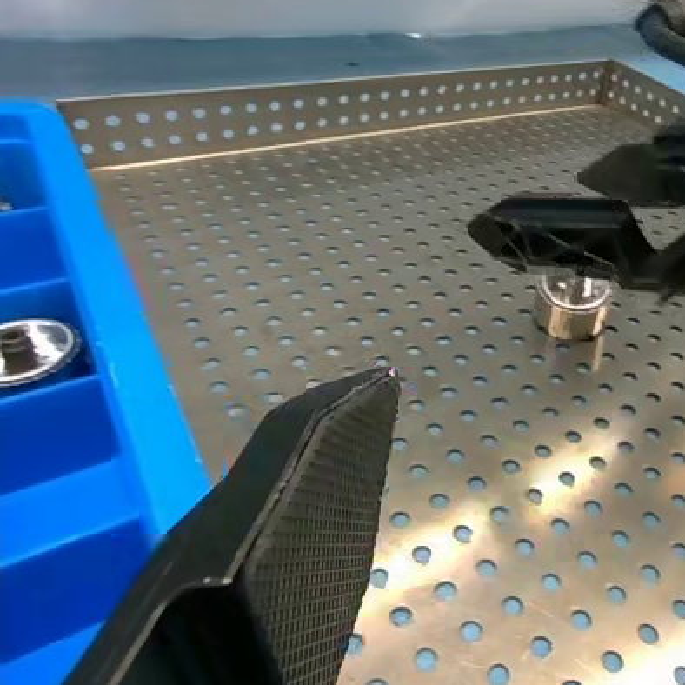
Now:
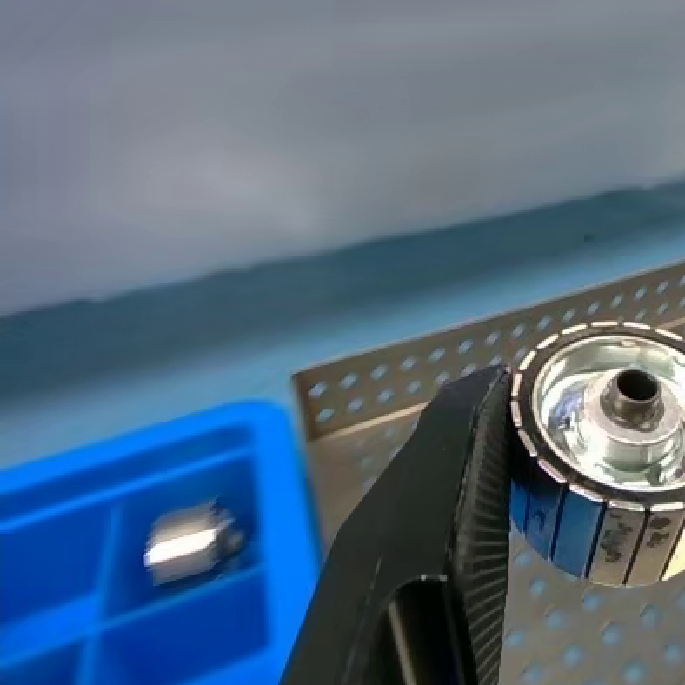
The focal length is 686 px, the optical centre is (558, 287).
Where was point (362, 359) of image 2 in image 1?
[126, 102]
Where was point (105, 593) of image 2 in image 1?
out of view
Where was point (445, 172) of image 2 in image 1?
out of view
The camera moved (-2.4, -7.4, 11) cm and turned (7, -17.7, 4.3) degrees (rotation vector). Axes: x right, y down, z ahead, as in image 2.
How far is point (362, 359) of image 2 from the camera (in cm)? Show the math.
Match in image 1: (126, 102)
Lens distortion: too large to triangulate
Depth by eye ≈ 33.5 cm
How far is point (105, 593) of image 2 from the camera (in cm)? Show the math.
Match in image 1: out of view, so can't triangulate
Depth by eye ≈ 20.9 cm
